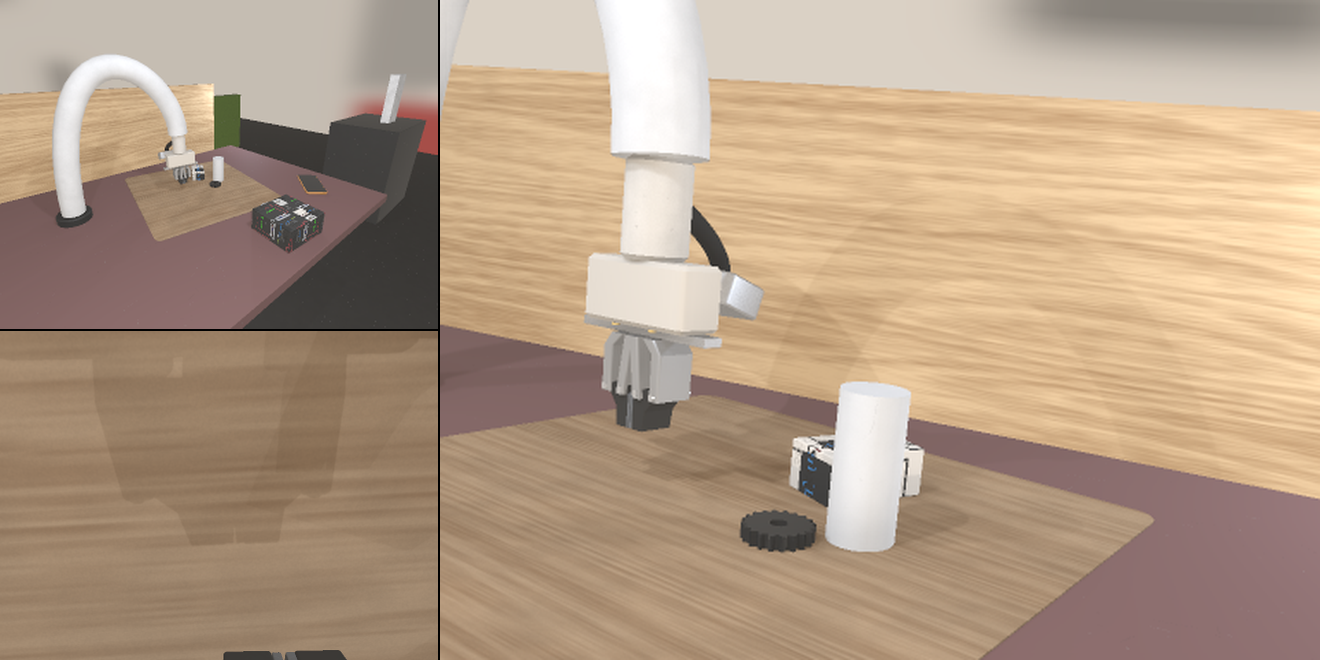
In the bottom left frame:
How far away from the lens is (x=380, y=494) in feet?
0.395

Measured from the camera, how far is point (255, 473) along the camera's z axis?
0.371 feet

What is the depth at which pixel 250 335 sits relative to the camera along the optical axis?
3.91 inches

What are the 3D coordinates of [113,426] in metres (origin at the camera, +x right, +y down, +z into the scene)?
(-0.026, -0.017, 0.103)

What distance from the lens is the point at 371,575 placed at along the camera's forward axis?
0.131 metres

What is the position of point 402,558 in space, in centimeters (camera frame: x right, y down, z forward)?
(5.3, 1.8, 13.0)

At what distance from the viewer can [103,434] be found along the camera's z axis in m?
0.104

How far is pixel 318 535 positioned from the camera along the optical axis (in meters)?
0.123

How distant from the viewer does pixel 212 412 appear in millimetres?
105

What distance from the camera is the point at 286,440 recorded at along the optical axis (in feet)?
0.363

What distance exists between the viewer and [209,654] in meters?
0.135
